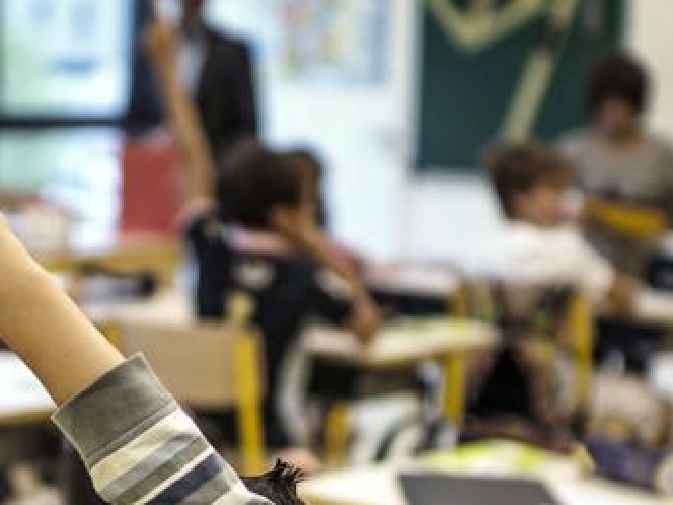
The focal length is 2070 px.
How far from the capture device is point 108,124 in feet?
33.9

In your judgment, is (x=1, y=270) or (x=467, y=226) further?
(x=467, y=226)

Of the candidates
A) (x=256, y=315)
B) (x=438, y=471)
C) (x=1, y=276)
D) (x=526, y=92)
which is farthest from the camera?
(x=526, y=92)

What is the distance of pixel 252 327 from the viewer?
5161mm

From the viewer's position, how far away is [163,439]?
141 cm

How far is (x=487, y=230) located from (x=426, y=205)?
1.25ft

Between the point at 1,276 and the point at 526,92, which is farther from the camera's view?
the point at 526,92

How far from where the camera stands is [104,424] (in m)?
1.40

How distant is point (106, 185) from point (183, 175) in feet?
9.58

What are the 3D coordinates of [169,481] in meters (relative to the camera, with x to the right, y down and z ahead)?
(-0.11, 0.16, 1.41)

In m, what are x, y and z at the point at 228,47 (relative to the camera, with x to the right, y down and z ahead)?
(-0.40, -0.75, 7.66)

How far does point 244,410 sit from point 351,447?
2355 millimetres

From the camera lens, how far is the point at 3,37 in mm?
9778

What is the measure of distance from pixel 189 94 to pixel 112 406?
6.27 m

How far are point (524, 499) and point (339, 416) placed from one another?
89.7 inches

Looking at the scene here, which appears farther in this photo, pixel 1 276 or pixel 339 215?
pixel 339 215

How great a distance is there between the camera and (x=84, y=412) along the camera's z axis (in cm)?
140

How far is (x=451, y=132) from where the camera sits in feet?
31.4

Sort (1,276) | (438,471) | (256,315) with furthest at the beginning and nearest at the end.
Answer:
(256,315) → (438,471) → (1,276)

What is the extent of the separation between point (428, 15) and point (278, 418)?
4.75 metres

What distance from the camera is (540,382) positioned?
5805mm

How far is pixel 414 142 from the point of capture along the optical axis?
9.70 m

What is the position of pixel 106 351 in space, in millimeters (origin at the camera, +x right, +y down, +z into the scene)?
(-159, 68, 1426)
